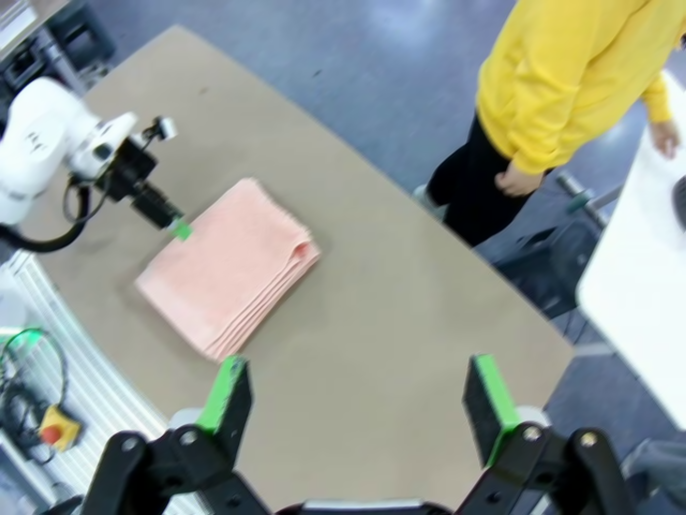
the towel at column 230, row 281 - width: 25.7 cm
